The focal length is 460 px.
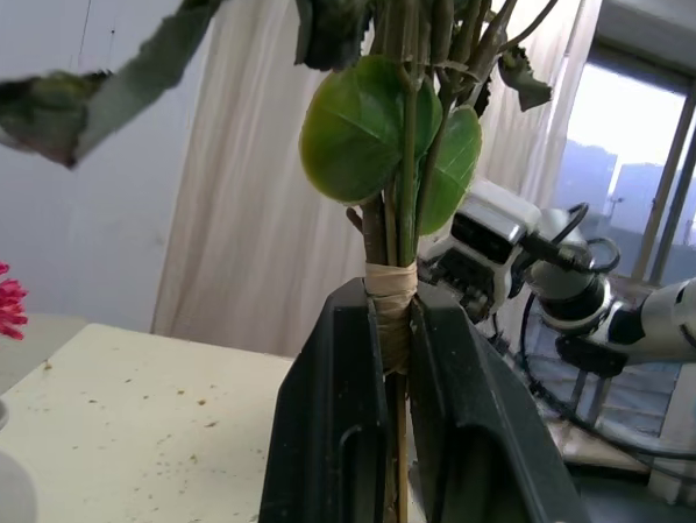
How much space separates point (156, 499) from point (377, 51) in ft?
1.23

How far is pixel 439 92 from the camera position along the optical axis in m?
0.08

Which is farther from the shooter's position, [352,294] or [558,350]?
[558,350]

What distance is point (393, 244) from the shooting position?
3.37 inches

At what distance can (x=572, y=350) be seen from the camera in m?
0.43

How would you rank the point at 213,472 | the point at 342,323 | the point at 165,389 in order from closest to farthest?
1. the point at 342,323
2. the point at 213,472
3. the point at 165,389

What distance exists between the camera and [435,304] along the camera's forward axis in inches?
3.41

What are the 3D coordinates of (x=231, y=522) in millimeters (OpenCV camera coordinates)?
(-88, 197, 342)

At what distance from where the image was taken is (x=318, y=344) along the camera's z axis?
0.250ft

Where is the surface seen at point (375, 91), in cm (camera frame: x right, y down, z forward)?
(0.5, -3.0, 8.0)

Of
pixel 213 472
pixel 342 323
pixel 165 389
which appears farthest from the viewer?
pixel 165 389

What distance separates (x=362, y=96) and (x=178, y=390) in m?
0.53

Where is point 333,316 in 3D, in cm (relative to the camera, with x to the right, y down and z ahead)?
(-0.3, 1.0, 8.3)

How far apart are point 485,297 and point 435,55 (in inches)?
9.87

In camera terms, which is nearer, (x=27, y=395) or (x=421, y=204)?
(x=421, y=204)

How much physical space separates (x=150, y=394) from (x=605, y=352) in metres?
0.47

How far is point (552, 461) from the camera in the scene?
6.1 cm

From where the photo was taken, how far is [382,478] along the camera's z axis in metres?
0.06

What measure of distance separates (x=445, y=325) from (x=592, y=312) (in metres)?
0.38

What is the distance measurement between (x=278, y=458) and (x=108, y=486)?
367mm

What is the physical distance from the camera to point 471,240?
0.31 metres

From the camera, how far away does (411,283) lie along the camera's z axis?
90 mm

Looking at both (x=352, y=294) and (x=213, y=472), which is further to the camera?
(x=213, y=472)
